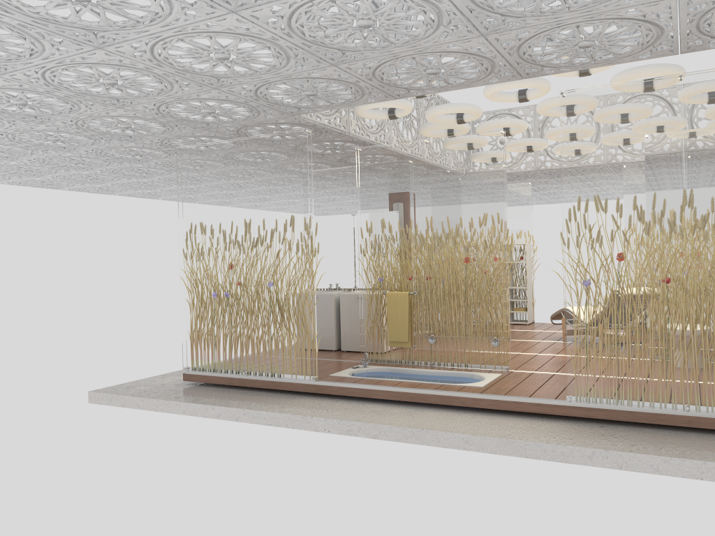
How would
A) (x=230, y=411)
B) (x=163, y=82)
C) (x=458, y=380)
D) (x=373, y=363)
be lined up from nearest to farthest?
1. (x=163, y=82)
2. (x=230, y=411)
3. (x=458, y=380)
4. (x=373, y=363)

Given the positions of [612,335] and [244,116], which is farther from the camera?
[244,116]

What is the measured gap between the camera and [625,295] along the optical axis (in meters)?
4.97

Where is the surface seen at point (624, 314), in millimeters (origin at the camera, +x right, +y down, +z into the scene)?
(2147, 373, 4978)

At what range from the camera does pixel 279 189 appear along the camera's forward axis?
6530 mm

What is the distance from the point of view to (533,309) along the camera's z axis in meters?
11.5

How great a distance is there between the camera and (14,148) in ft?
26.3

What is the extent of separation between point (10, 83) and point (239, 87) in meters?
1.88

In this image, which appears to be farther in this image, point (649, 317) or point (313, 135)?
point (313, 135)

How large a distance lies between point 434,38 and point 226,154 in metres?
3.21

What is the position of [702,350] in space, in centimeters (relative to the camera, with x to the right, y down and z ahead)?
(263, 63, 472)

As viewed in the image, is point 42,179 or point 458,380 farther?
point 42,179

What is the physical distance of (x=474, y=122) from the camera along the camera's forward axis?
11997mm

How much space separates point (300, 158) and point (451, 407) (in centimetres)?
291

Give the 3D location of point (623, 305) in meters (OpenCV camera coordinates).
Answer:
(2.14, 0.30, 4.98)

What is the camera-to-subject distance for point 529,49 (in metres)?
4.67

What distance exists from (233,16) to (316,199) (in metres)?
5.38

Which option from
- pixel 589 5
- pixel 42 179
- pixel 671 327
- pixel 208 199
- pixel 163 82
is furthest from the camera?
pixel 42 179

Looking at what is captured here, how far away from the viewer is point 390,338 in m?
7.25

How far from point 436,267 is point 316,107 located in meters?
2.23

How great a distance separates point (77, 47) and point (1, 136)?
11.7ft

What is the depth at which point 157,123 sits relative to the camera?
6.78m

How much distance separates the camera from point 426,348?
7125mm
